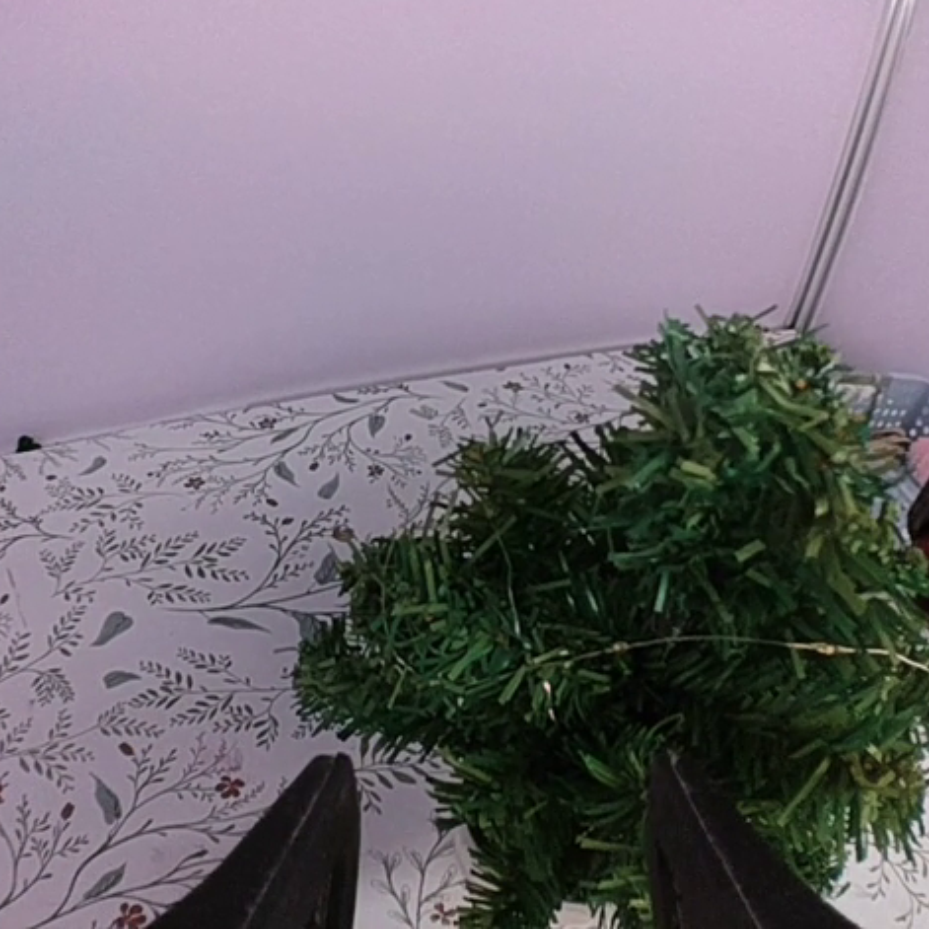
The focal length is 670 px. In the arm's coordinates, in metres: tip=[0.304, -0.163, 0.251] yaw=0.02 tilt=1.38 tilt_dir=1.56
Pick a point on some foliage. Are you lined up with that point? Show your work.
Foliage: pixel (689, 578)
Where the gripper would land if it went straight down: below the image
Gap right in the image ~ 0.044 m
Gap up in the image ~ 0.057 m
Image right, in the arm's axes = (cos(yaw), sin(yaw)) = (cos(0.02), sin(0.02)) = (1.000, 0.020)
Image up, in the arm's axes = (-sin(yaw), cos(yaw)) = (-0.020, 1.000)
Move = gap right * image right + gap up * image up = 0.044 * (1.000, 0.020) + 0.057 * (-0.020, 1.000) = (0.043, 0.058) m
New position = tip + move = (0.304, -0.163) + (0.043, 0.058) = (0.347, -0.105) m
Length of the move = sqrt(0.043**2 + 0.058**2) = 0.072 m
Lined up (within 0.02 m)? 0.072 >= 0.02, so no
